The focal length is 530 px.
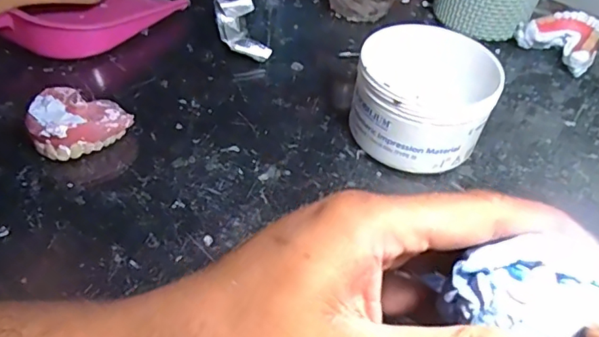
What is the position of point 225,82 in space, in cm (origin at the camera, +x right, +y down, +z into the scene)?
(-5.7, -6.7, 41.0)

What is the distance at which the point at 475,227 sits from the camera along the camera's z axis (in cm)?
17.5

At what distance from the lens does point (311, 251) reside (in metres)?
0.16

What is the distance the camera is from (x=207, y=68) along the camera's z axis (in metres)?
0.42

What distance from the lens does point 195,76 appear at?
0.41m

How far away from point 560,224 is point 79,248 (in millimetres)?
238

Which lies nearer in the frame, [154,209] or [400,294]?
[400,294]

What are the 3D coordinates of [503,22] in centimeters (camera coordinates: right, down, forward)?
(17.9, -12.9, 46.8)

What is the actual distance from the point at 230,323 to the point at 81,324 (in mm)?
52

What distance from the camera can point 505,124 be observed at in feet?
1.33

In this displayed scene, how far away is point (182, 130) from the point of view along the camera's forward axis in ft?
1.21

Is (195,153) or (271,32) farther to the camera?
(271,32)

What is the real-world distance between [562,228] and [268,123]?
0.766 ft

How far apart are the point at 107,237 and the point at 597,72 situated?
422 mm

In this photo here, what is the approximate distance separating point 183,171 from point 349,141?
116 millimetres

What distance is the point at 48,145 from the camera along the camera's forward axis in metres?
0.33

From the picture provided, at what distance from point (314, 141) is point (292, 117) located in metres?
0.03

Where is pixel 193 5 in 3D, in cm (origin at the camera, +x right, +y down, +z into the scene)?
(-9.5, -14.7, 47.5)

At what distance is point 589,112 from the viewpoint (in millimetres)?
425

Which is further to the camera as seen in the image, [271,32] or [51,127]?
[271,32]

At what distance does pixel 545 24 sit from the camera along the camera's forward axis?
1.553 feet

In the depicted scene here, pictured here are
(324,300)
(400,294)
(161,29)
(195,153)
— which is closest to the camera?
(324,300)

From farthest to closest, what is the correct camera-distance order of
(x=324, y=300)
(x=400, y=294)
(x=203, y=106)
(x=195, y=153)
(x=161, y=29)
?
1. (x=161, y=29)
2. (x=203, y=106)
3. (x=195, y=153)
4. (x=400, y=294)
5. (x=324, y=300)
